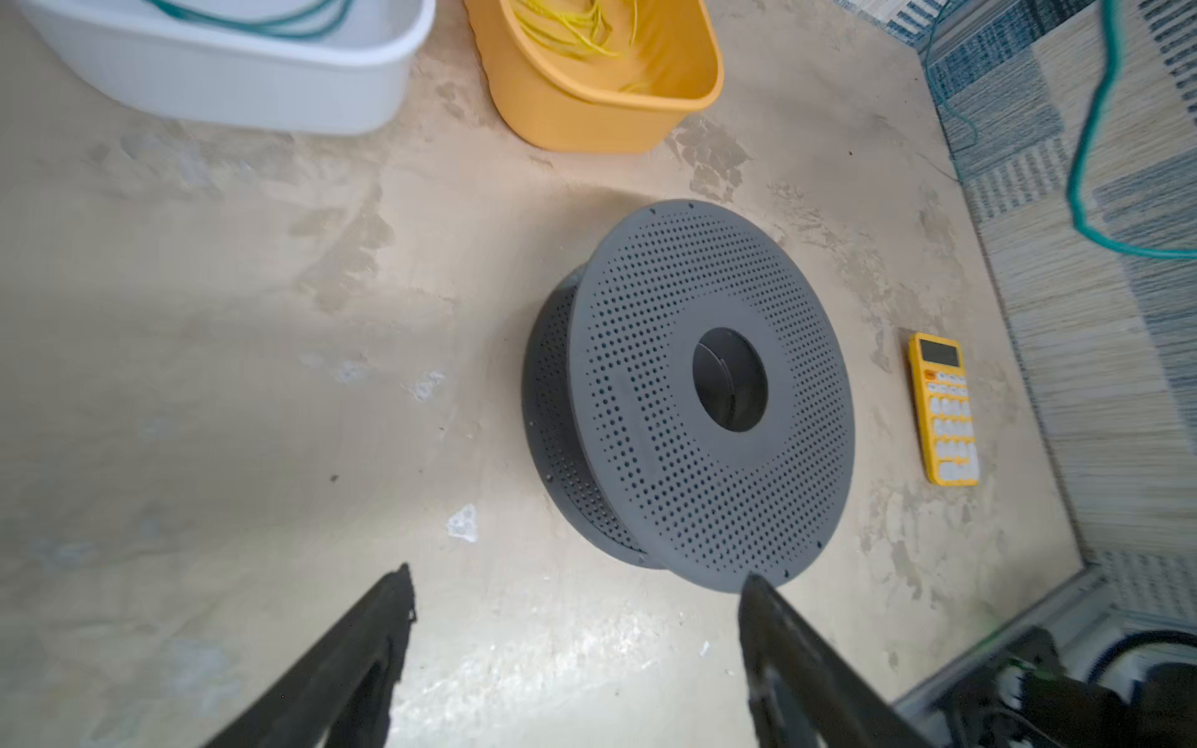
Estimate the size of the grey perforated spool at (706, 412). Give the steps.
Physical span ≈ 19.3 cm
Opposite edges: (698, 202), (714, 588)
Span in the image = sqrt((714 - 698)^2 + (588 - 202)^2) = 386 px
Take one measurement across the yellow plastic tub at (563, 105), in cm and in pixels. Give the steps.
Physical span ≈ 16.0 cm
Opposite edges: (487, 76), (723, 76)
Span in the image = 723 - 487 = 236 px
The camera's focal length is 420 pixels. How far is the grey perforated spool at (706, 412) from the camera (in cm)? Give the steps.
Depth = focal length * physical span / span in the image = 420 * 19.3 / 386 = 21.0 cm
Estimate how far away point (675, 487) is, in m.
0.20
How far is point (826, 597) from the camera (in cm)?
31.2
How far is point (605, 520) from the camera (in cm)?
24.4
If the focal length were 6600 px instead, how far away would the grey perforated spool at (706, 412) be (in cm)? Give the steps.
Depth = focal length * physical span / span in the image = 6600 * 19.3 / 386 = 330.0 cm
